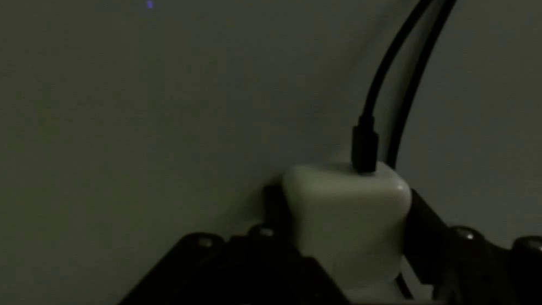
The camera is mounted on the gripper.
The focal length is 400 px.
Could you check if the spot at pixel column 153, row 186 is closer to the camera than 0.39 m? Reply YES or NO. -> YES
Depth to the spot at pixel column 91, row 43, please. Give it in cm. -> Approx. 13.9 cm
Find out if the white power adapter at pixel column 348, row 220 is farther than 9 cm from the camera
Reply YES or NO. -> YES
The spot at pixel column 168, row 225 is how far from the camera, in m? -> Approx. 0.165 m
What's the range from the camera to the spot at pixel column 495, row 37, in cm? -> Approx. 15.7 cm
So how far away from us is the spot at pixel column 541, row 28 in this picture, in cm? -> Approx. 15.9 cm
